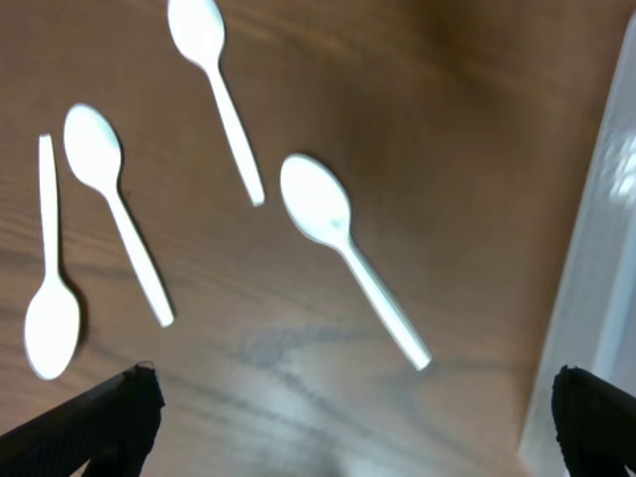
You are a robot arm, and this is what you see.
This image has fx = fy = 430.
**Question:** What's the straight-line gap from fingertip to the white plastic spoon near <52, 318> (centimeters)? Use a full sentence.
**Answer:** The white plastic spoon near <52, 318> sits 28.6 centimeters from the gripper's fingertips.

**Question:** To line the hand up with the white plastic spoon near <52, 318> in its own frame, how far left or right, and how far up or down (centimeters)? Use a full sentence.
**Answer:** To center the white plastic spoon near <52, 318> on the tool axis, the gripper moves 20.6 centimeters left and 10.6 centimeters down.

